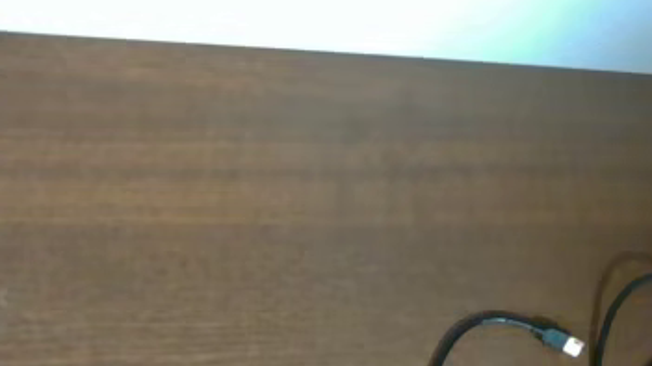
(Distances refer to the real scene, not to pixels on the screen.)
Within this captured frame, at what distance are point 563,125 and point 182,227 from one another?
1.092 feet

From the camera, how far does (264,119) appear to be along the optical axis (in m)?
0.48

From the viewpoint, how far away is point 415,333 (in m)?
0.43

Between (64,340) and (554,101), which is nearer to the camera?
(64,340)

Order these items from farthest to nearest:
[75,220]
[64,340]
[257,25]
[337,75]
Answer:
1. [337,75]
2. [257,25]
3. [75,220]
4. [64,340]

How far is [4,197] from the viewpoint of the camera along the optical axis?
1.383ft

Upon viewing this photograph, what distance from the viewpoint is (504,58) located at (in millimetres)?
528

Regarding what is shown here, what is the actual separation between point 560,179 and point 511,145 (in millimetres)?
50

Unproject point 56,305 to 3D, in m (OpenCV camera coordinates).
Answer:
(-0.177, 0.081, 0.401)

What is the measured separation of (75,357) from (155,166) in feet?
0.47

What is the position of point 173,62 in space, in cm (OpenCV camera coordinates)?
(-11.7, -9.2, 48.0)

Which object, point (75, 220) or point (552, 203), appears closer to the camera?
point (75, 220)

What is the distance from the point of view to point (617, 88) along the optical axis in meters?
0.55

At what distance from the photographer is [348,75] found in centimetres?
50.3

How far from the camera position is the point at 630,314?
1.534 ft

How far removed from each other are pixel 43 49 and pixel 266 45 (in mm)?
165

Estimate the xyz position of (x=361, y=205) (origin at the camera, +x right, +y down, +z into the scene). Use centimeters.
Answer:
(2.7, 1.8, 46.3)

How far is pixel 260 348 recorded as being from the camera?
0.41m

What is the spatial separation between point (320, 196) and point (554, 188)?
20.0cm

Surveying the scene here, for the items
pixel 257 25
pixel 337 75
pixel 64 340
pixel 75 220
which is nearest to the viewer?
pixel 64 340

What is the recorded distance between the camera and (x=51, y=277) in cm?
40.7

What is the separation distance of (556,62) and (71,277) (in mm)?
433
